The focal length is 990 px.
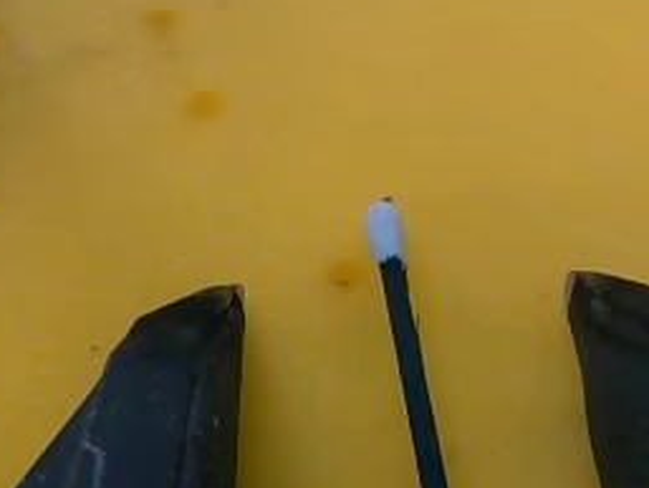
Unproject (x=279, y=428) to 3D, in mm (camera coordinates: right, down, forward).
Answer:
(-4, 18, 96)

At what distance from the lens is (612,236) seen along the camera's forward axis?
0.11 m

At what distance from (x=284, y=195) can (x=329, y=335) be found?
0.02 meters

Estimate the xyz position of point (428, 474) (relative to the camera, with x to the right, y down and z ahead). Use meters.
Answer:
(0.010, 0.021, 0.093)

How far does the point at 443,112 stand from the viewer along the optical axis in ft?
0.41

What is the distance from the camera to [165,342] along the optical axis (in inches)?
3.39

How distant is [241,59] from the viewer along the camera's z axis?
0.430 feet

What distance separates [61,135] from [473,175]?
51mm

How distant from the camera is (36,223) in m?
0.11

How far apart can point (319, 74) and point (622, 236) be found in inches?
1.75

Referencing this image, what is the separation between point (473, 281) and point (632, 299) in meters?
0.02

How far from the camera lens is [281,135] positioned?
0.12m

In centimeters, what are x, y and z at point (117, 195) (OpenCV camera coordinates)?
(-2.4, -0.6, 11.5)

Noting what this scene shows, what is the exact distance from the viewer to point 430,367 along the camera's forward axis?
100mm

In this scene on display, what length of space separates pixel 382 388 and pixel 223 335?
18 mm

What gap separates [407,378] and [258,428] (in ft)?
0.05

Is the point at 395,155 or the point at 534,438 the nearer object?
the point at 534,438

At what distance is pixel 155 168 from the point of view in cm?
11.8

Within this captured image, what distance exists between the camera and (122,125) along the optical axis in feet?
0.40
